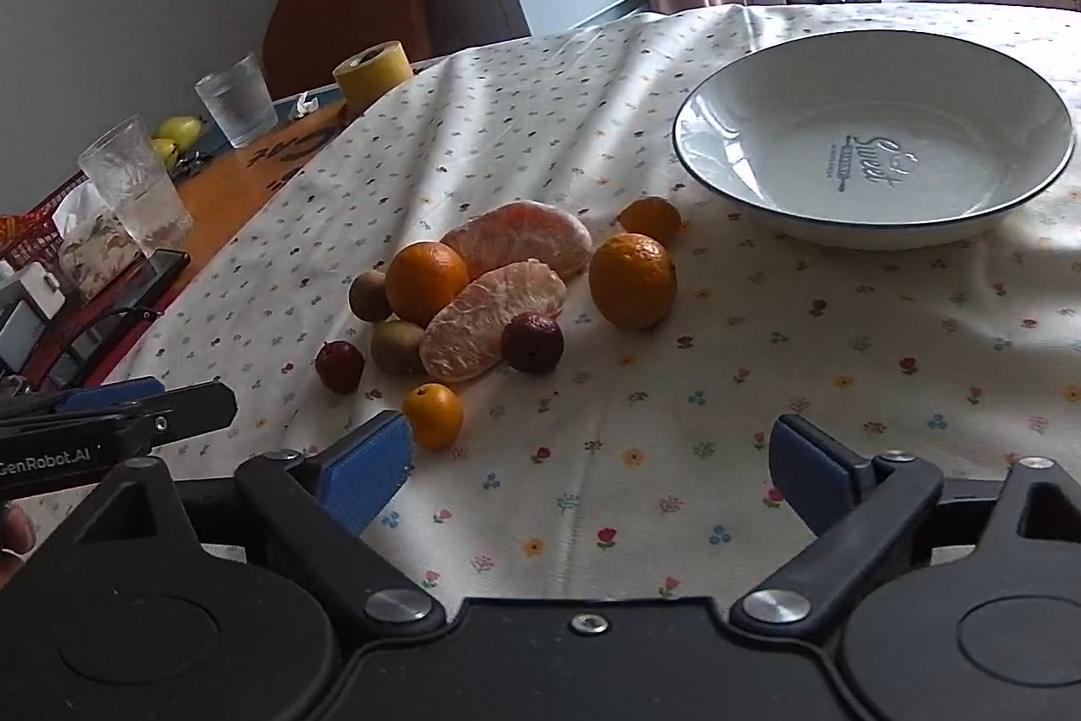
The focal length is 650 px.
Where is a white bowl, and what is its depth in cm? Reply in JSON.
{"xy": [874, 206], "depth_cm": 28.3}
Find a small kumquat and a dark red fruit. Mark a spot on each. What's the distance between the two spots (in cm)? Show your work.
Small kumquat: at (433, 415), depth ~ 24.3 cm
Dark red fruit: at (532, 342), depth ~ 25.9 cm
Gap in the image plane ~ 4.7 cm
Depth gap = 25.9 - 24.3 = 1.6 cm
Straight-line distance = sqrt(gap in the image plane**2 + depth gap**2) = sqrt(4.7**2 + 1.6**2) = 5.0 cm
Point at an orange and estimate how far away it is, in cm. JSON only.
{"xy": [426, 282], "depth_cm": 29.2}
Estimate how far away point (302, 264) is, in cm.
40.4
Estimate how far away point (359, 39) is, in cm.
116.7
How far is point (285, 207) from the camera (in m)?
0.487
